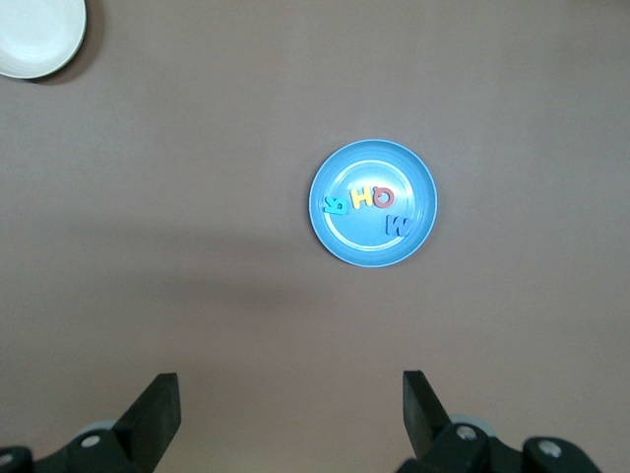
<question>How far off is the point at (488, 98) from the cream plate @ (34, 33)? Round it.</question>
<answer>71 centimetres</answer>
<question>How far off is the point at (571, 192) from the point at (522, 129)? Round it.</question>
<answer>13 centimetres</answer>
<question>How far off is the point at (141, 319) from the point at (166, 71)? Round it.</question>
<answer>41 centimetres</answer>
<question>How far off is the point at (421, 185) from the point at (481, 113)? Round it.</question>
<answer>15 centimetres</answer>
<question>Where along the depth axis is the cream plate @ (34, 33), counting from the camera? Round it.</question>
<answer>59 centimetres</answer>
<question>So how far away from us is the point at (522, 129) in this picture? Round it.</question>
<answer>59 centimetres</answer>
